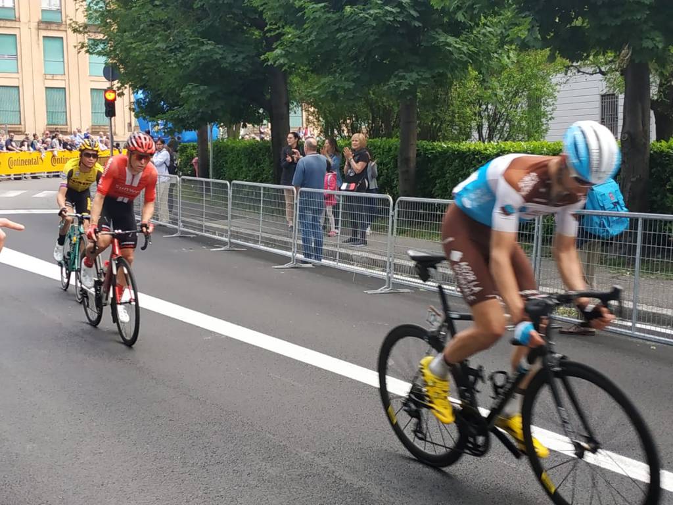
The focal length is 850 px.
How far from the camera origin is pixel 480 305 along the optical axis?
13.8ft

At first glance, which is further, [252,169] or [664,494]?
[252,169]

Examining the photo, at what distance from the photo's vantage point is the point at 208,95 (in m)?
19.4

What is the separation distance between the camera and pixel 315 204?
12.2 meters

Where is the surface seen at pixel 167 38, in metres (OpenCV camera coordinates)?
(-3.93, -4.97, 19.80)

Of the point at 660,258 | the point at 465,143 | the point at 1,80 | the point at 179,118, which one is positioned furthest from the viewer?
the point at 1,80

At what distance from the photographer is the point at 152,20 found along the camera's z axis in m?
20.5

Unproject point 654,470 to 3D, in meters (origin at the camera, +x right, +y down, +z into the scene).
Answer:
(1.32, 0.90, 3.53)

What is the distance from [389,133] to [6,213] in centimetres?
994

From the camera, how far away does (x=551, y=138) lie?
32.9 metres

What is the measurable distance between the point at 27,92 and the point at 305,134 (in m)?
38.8

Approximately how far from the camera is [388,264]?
1086 centimetres

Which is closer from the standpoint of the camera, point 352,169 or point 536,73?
point 352,169

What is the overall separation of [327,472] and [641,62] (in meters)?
7.94

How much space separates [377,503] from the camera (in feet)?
14.0

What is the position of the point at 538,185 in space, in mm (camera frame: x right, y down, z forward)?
(947, -316, 3996)

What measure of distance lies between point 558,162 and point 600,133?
0.27 metres

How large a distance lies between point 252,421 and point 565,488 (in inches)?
90.3

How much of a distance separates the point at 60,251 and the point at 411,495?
740 centimetres

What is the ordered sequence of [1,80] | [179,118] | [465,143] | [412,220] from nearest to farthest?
[412,220] → [465,143] → [179,118] → [1,80]

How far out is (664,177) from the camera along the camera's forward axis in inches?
506

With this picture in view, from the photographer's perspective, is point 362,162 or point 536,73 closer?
point 362,162

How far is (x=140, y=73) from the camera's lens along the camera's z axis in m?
23.4
